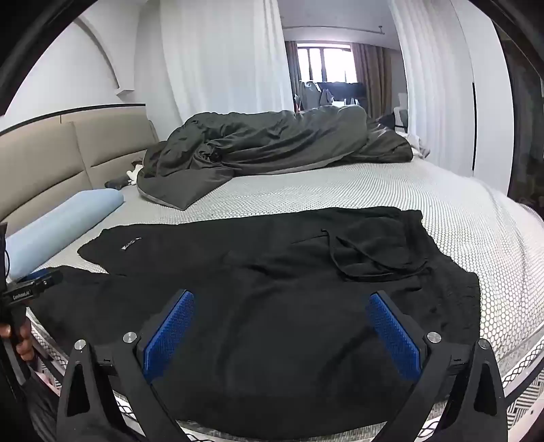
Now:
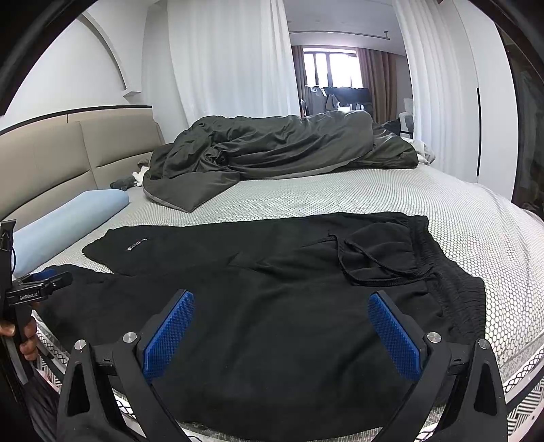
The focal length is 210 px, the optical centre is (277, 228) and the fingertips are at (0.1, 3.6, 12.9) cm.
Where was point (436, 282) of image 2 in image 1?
[429, 277]
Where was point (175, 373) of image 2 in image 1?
[173, 372]
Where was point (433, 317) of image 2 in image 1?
[427, 313]
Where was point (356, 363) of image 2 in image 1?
[350, 360]
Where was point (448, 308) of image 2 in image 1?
[442, 304]
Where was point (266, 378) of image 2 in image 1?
[260, 376]
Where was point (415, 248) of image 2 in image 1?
[409, 243]
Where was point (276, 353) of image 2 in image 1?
[269, 351]
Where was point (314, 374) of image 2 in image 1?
[308, 371]
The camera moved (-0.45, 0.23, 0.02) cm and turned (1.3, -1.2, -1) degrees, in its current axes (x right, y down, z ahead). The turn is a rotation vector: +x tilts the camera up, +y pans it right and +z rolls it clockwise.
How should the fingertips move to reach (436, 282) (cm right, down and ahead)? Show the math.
In image 1: (429, 277)
Lens distortion: too large to triangulate
Depth by eye: about 18.9 cm
Right of the camera: about 18.8 cm
Down from the camera: about 6.4 cm
Offset = (right, down, depth) - fingertips = (18.8, 6.4, 18.9) - (0.1, 3.6, 12.9) = (18.7, 2.8, 6.0) cm
Between the fingers? no
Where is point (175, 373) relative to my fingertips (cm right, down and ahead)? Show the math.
In image 1: (173, 372)
Lens distortion: too large to triangulate
Depth by eye: about 14.1 cm
Right of the camera: about -9.4 cm
Down from the camera: about 13.3 cm
Offset = (right, down, depth) - fingertips = (-9.4, 13.3, 14.1) - (0.1, 3.6, 12.9) = (-9.5, 9.7, 1.2) cm
Between the fingers? no
